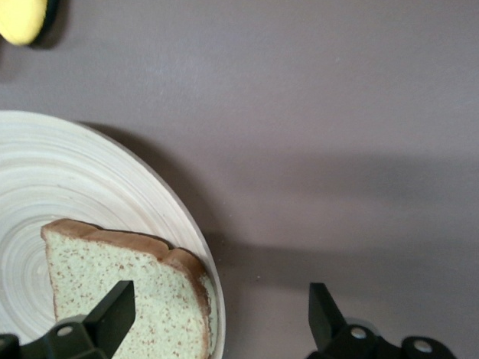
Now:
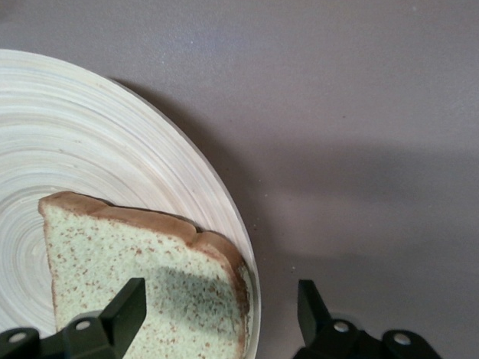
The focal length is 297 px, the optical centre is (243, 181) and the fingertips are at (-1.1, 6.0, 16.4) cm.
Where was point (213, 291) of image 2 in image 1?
[180, 297]
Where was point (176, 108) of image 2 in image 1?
[151, 146]
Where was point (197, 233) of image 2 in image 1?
[169, 250]
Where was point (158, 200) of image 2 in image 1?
[138, 224]
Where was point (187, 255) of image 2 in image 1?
[159, 268]
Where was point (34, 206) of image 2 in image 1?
[37, 232]
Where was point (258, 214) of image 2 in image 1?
[226, 231]
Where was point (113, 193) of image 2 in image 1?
[102, 219]
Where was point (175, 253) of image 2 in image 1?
[149, 267]
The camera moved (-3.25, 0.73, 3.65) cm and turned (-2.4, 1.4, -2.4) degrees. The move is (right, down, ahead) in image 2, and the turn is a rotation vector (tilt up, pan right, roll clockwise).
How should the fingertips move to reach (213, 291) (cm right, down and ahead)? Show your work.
Same point in image 1: (180, 297)
Lens distortion: small
Corrected for the turn = (180, 297) rotated by (2.4, -1.4, 2.4) degrees = (169, 281)
Shift in x = 169 − 213 = -44 px
Pixels from centre = 169 − 243 = -74 px
Depth = (focal length × move right − pixels from centre × move ahead) ÷ shift = (297 × (-3.25) − (-74) × 3.65) ÷ (-44) = (-965.25 − (-270.1)) ÷ (-44) = -695.15 ÷ (-44) = 15.8 cm
Right of the camera = (x − centre x) × depth ÷ focal length = (213 − 243) × 15.8 ÷ 297 = -1.6 cm
Down from the camera = (y − centre y) × depth ÷ focal length = (291 − 181) × 15.8 ÷ 297 = 5.9 cm
Offset = (right, down, depth) − fingertips = (-1.6, 5.9, 15.8) − (-1.1, 6.0, 16.4) = (-0.5, -0.1, -0.6) cm
If I closed now, would that point be between the fingertips? yes
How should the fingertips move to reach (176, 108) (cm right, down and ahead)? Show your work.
Same point in image 1: (151, 146)
Lens distortion: small
Corrected for the turn = (151, 146) rotated by (2.4, -1.4, 2.4) degrees = (144, 129)
Shift in x = 144 − 176 = -32 px
Pixels from centre = 144 − 243 = -99 px
Depth = (focal length × move right − pixels from centre × move ahead) ÷ shift = (297 × (-3.25) − (-99) × 3.65) ÷ (-32) = (-965.25 − (-361.35)) ÷ (-32) = -603.9 ÷ (-32) = 18.9 cm
Right of the camera = (x − centre x) × depth ÷ focal length = (176 − 243) × 18.9 ÷ 297 = -4.3 cm
Down from the camera = (y − centre y) × depth ÷ focal length = (108 − 181) × 18.9 ÷ 297 = -4.6 cm
Offset = (right, down, depth) − fingertips = (-4.3, -4.6, 18.9) − (-1.1, 6.0, 16.4) = (-3.2, -10.6, 2.5) cm
If I closed now, would that point be between the fingertips? no
